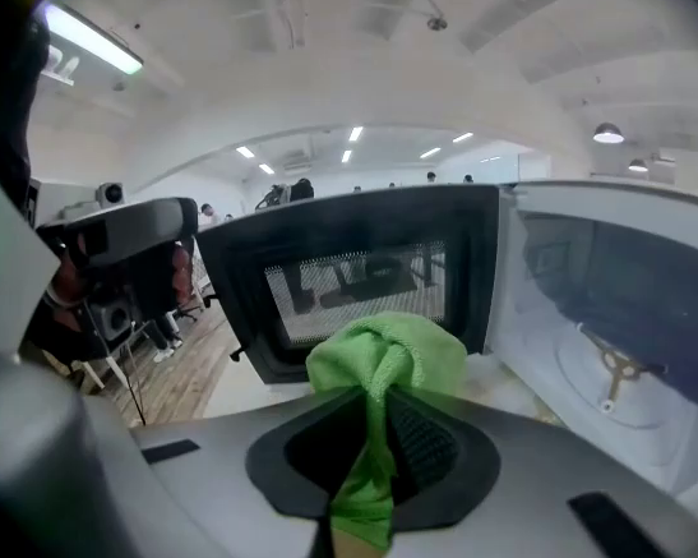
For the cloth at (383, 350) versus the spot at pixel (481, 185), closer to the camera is the cloth at (383, 350).
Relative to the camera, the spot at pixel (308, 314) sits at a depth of 24.1 cm.
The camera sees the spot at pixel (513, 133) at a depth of 206.0 cm.
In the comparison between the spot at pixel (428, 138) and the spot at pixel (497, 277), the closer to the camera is the spot at pixel (497, 277).
